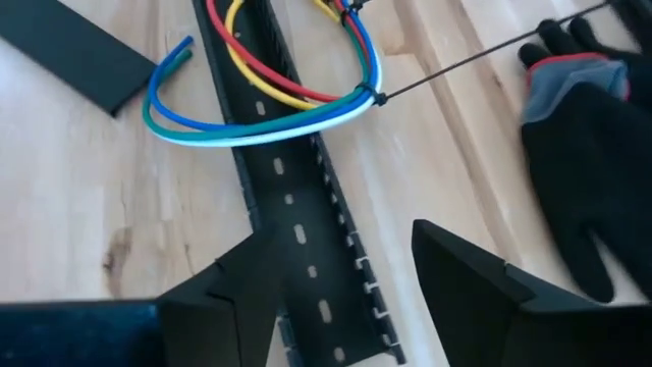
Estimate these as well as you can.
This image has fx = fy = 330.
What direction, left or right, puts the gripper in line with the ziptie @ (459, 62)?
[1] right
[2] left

1

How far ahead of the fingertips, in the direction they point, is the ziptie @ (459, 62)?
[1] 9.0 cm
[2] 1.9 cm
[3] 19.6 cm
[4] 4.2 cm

3

